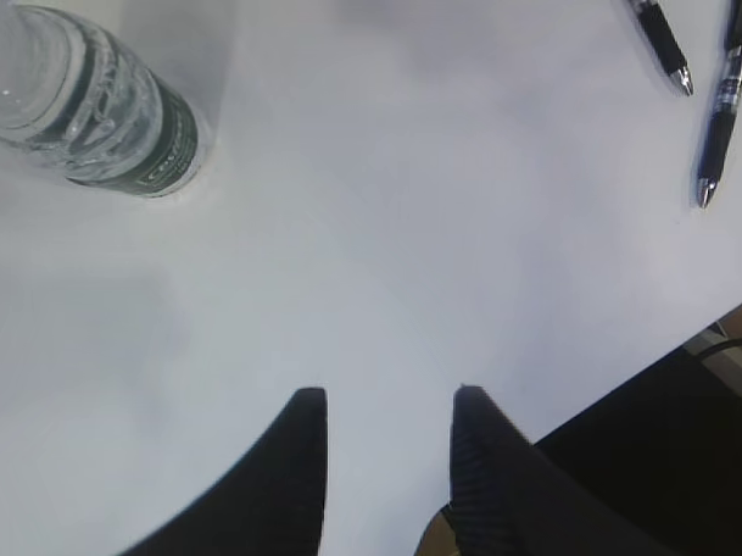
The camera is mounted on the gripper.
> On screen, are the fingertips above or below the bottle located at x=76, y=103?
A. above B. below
B
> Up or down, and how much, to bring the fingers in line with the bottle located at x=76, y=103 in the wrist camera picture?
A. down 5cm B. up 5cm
B
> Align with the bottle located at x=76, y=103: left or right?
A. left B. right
A
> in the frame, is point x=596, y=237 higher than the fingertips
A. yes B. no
A
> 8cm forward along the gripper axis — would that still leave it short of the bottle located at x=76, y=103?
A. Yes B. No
A
